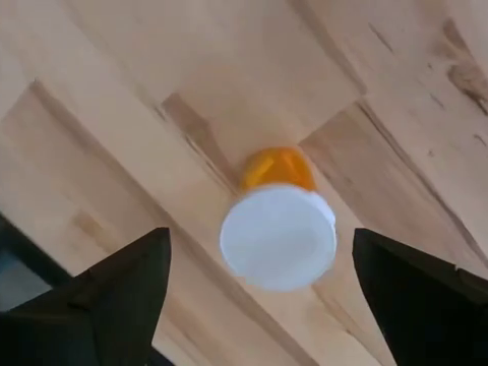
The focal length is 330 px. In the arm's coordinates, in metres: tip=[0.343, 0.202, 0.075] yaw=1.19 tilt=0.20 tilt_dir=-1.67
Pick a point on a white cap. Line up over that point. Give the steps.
White cap: pixel (278, 229)
Going straight down, the gripper lands at: (271, 213)
Offset right in the image: about 0.003 m
Offset up in the image: about -0.006 m
Image right, in the arm's axes = (cos(yaw), sin(yaw)) = (cos(1.19), sin(1.19)) = (0.372, 0.928)
Image up, in the arm's axes = (-sin(yaw), cos(yaw)) = (-0.928, 0.372)
Move = offset right * image right + offset up * image up = 0.003 * (0.372, 0.928) + (-0.006) * (-0.928, 0.372) = (0.007, 0.001) m
Target = tip + move = (0.343, 0.202) + (0.007, 0.001) = (0.350, 0.203) m
Distance to move = sqrt(0.007^2 + 0.001^2) = 0.007 m
Lined up before the move (within 0.02 m)? 0.007 < 0.02, so yes
